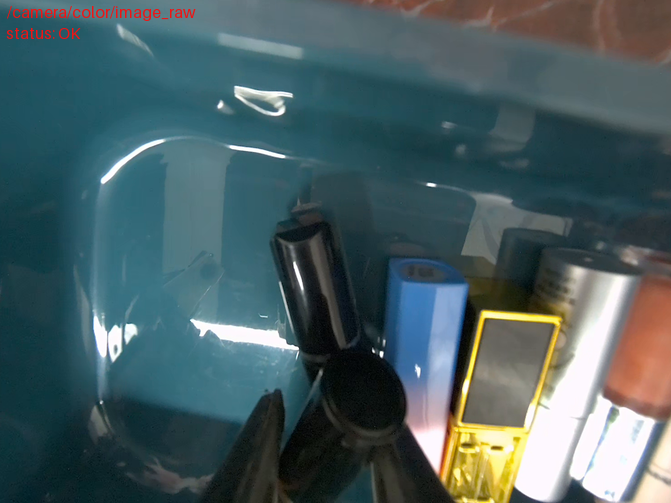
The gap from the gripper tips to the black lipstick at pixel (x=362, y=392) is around 3.3 cm.
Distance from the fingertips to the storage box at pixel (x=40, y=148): 10.3 cm.
